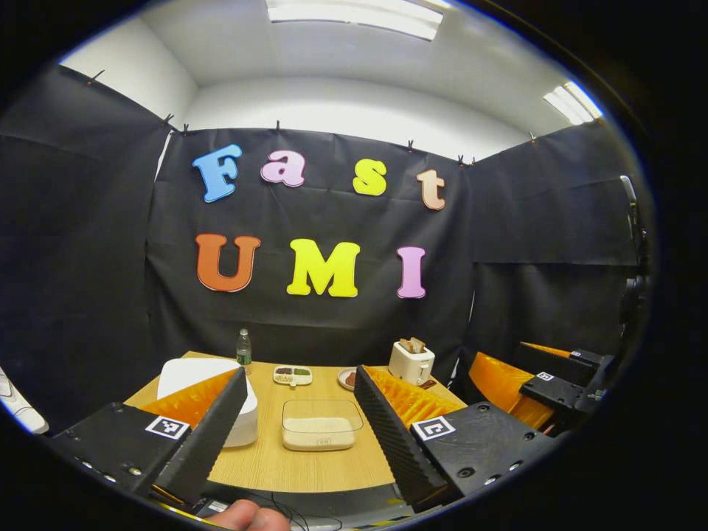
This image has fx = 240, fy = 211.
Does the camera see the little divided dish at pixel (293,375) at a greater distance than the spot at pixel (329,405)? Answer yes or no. yes
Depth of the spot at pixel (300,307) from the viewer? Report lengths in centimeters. 106.0cm
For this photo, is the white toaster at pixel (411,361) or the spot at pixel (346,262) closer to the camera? the white toaster at pixel (411,361)
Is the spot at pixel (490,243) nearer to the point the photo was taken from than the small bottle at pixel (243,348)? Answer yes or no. no
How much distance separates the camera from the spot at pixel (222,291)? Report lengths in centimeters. 95.1cm
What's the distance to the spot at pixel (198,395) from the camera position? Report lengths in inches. 3.2in
